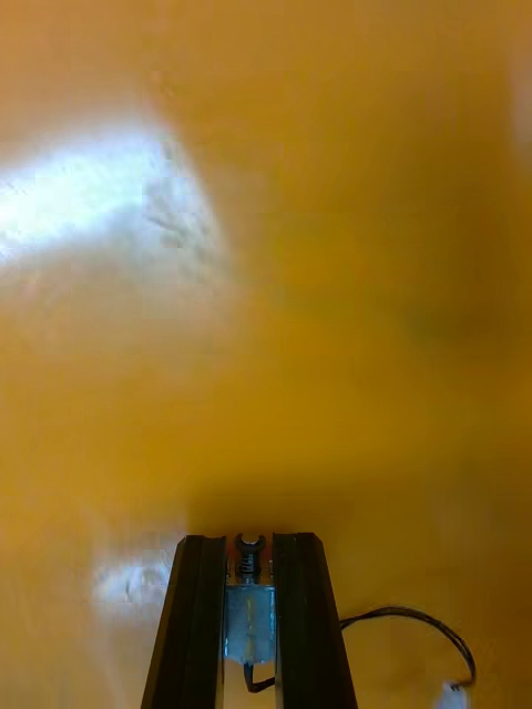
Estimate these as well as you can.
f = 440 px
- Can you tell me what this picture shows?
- A gripper holds a small metallic device with a fork-like tip and a dark wire, over a shiny orange-yellow surface with bright reflections.
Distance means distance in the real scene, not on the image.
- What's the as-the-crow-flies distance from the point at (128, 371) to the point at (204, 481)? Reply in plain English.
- About 0.031 meters.
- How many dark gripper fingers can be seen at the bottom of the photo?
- Two
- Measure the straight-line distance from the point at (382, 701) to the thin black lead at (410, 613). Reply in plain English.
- Just about 0.030 meters.
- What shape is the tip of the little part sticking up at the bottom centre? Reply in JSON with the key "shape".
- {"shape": "open C or fork"}
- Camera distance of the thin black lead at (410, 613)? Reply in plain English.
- That's 0.111 meters.
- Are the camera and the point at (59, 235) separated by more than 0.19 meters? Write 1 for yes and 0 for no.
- 0
